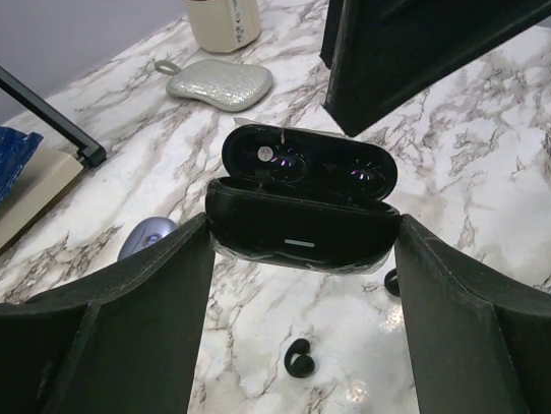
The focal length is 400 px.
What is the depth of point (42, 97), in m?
0.609
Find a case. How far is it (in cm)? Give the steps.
Pixel: (300, 200)
Edge pixels: (208, 184), (399, 214)
Size in the image = √((399 - 208)² + (214 - 184)²) = 193 px
Physical size ≈ 6.4 cm
Distance from the camera = focal length × physical size / size in the image = 400 × 6.4 / 193 = 13.3 cm
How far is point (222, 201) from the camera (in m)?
0.127
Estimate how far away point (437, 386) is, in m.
0.093
